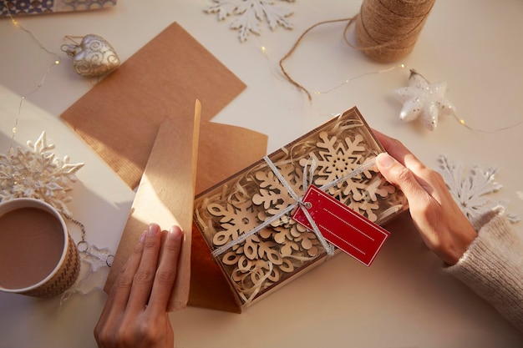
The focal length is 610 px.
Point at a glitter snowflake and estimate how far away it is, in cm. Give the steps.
Location: (472, 189)
Opposite edges: (439, 161), (515, 222)
Size in the image = sqrt((515 - 439)**2 + (222 - 161)**2) = 97 px
Actual size ~ 11.2 cm
Distance = focal length * actual size / size in the image = 610 * 11.2 / 97 = 70.4 cm
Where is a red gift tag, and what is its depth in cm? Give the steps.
Location: (342, 225)
Opposite edges: (303, 199), (378, 250)
Size in the image = sqrt((378 - 303)**2 + (250 - 199)**2) = 91 px
Actual size ~ 8.8 cm
Distance = focal length * actual size / size in the image = 610 * 8.8 / 91 = 59.0 cm
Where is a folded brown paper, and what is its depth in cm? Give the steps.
Location: (165, 197)
Opposite edges: (169, 309), (197, 102)
Size in the image = sqrt((197 - 169)**2 + (309 - 102)**2) = 209 px
Actual size ~ 22.2 cm
Distance = focal length * actual size / size in the image = 610 * 22.2 / 209 = 64.8 cm
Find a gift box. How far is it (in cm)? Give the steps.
Location: (283, 194)
Opposite edges: (215, 259), (382, 151)
Size in the image = sqrt((382 - 215)**2 + (259 - 151)**2) = 199 px
Actual size ~ 19.8 cm
Distance = focal length * actual size / size in the image = 610 * 19.8 / 199 = 60.7 cm
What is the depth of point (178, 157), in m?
0.643
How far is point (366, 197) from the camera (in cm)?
60.8
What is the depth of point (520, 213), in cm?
69.8
